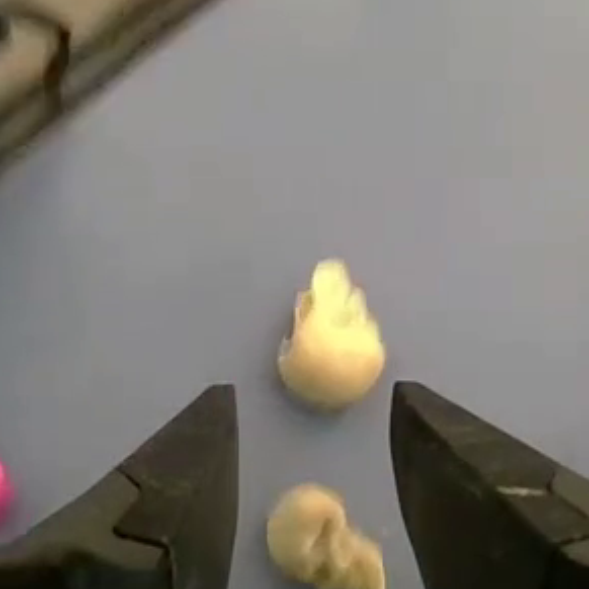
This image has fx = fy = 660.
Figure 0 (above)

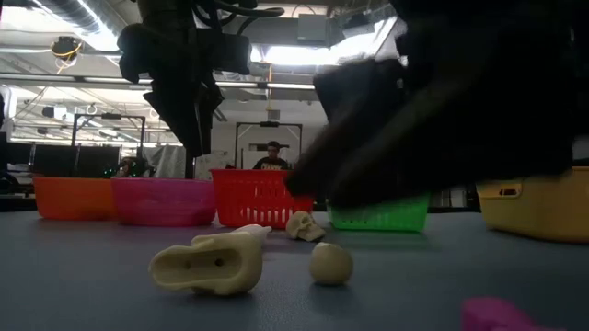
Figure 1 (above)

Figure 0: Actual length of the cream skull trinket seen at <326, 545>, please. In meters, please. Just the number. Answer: 0.024
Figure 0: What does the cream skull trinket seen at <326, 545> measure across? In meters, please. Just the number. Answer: 0.015
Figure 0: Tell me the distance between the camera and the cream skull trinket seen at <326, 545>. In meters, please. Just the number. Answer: 0.122
